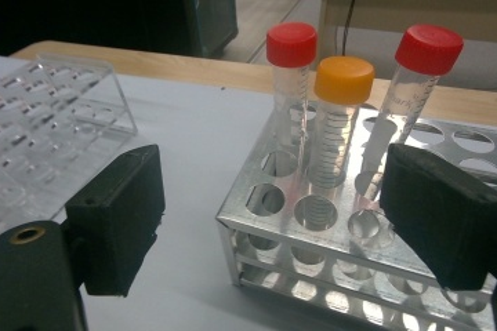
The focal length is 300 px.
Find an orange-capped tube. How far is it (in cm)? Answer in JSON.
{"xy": [341, 83], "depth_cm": 10.6}
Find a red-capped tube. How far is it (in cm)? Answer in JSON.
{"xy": [291, 47], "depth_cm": 11.8}
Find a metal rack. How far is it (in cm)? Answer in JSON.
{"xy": [269, 207], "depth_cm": 13.8}
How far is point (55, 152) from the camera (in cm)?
23.2
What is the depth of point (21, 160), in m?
0.204
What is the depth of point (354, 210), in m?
0.130
